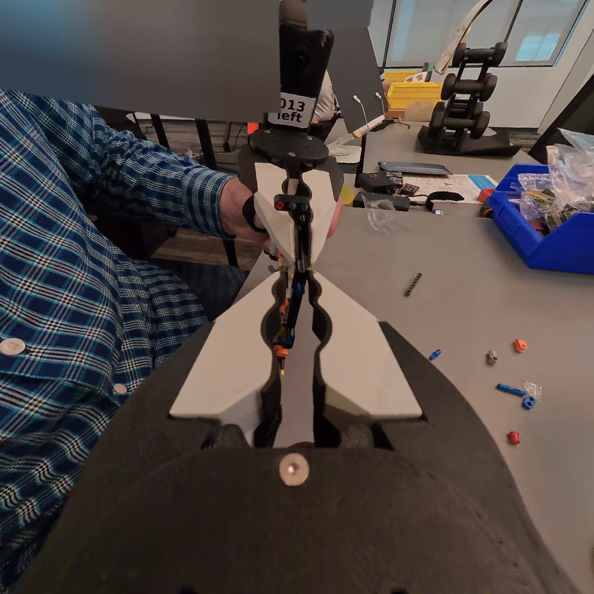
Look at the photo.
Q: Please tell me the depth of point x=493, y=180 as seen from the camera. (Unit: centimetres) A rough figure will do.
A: Its depth is about 75 cm.
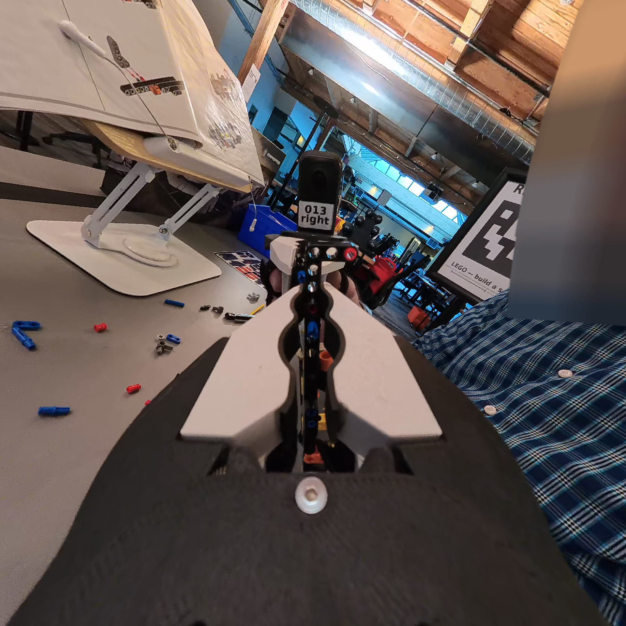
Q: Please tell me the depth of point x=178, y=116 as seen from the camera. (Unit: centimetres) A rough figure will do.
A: Its depth is about 27 cm.
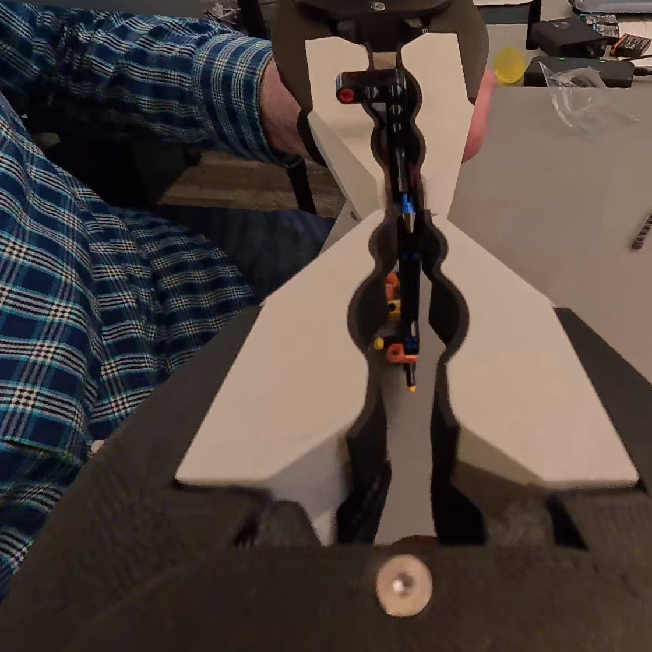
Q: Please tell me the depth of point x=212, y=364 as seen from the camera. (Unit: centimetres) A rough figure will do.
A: Its depth is about 9 cm.
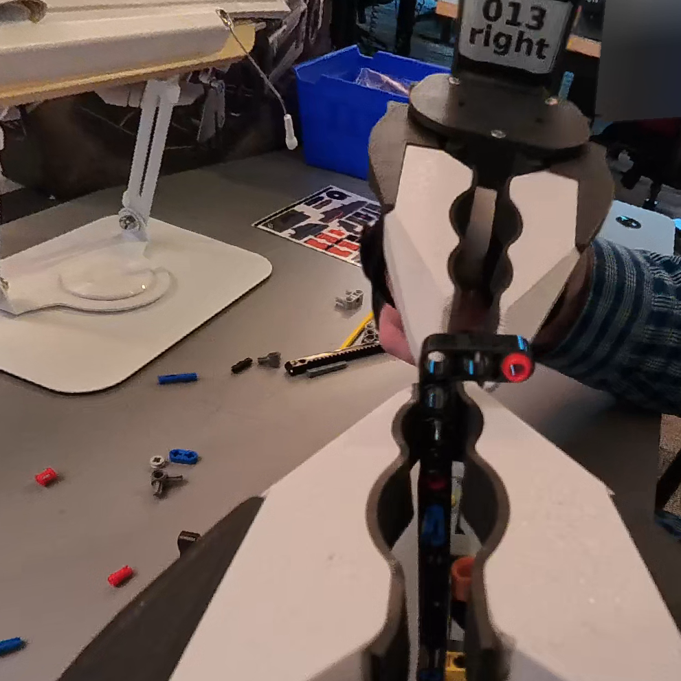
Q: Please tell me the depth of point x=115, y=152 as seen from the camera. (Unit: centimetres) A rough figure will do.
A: Its depth is about 64 cm.
